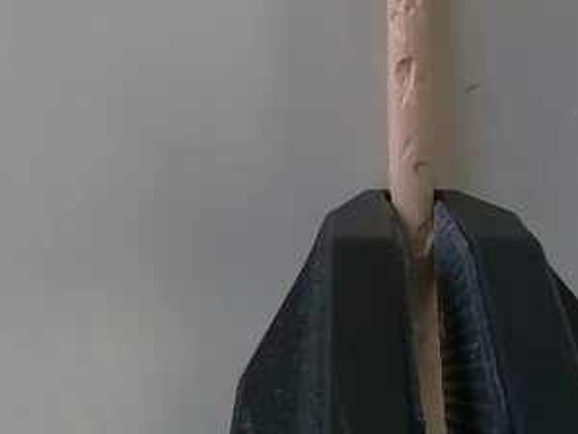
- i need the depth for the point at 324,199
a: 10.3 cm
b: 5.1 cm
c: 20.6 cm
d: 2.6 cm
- a
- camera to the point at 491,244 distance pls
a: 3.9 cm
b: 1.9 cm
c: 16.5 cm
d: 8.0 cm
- d
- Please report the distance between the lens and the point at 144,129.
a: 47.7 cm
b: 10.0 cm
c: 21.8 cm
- b
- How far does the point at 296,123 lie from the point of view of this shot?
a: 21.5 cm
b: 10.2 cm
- b
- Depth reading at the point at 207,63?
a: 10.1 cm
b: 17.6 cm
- a
